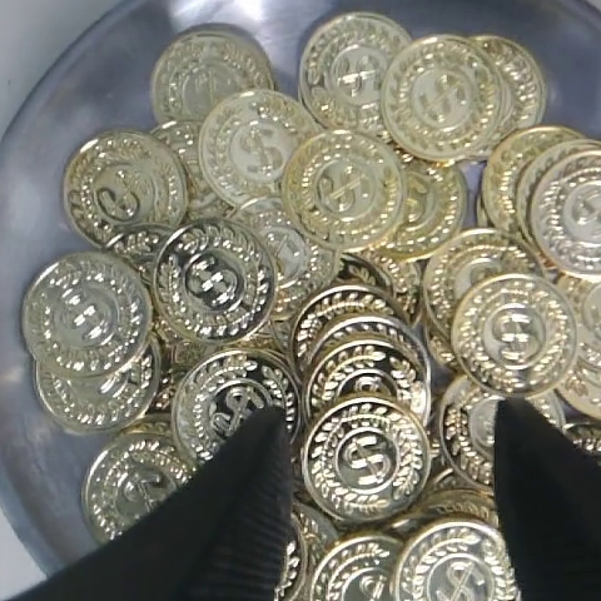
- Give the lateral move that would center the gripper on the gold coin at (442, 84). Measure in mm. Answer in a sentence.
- Lining my fingers up with the gold coin at (442, 84) takes a sideways move of 16 mm right.
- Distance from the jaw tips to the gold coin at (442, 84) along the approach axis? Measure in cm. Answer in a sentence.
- The axial distance from the jaws to the gold coin at (442, 84) is 7.5 cm.
